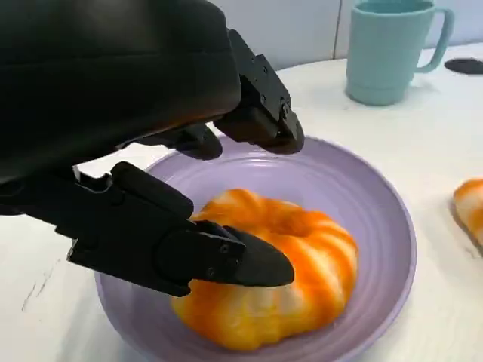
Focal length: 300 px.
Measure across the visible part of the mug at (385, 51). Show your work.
Real size: about 9.7 cm
Edge pixels: (349, 48), (442, 56)
Size in the image = sqrt((442 - 349)^2 + (56 - 48)^2) = 93 px
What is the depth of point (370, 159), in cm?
25.9
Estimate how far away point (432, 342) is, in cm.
15.0
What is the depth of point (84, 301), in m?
0.184
